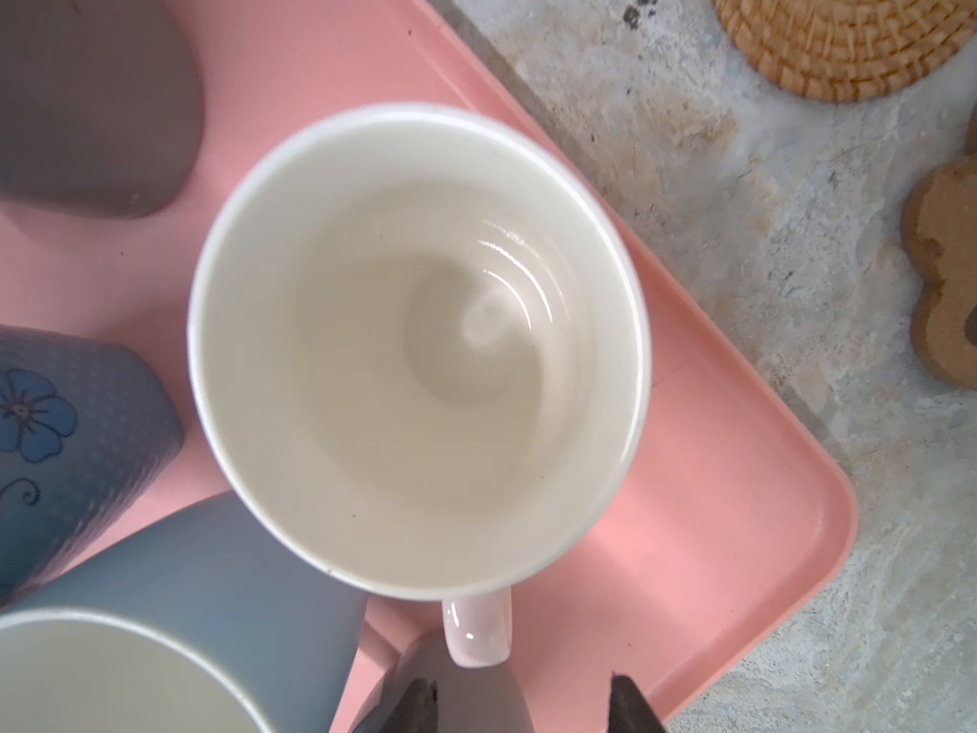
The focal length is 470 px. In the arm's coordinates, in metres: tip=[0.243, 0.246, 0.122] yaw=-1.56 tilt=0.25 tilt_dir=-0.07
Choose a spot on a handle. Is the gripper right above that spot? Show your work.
Handle: pixel (477, 630)
Where the gripper would land: (516, 631)
Gap right in the image ≈ -0.009 m
Gap up in the image ≈ 0.001 m
Image right, in the arm's axes = (cos(yaw), sin(yaw)) = (cos(-1.56), sin(-1.56)) = (0.011, -1.000)
Image up, in the arm's axes = (-sin(yaw), cos(yaw)) = (1.000, 0.011)
Move = gap right × image right + gap up × image up = -0.009 × (0.011, -1.000) + 0.001 × (1.000, 0.011) = (0.001, 0.009) m
New position = tip + move = (0.243, 0.246) + (0.001, 0.009) = (0.244, 0.255) m
Length of the move = √(0.001² + 0.009²) = 0.009 m
Lined up (within 0.02 m)? 0.009 < 0.02, so yes
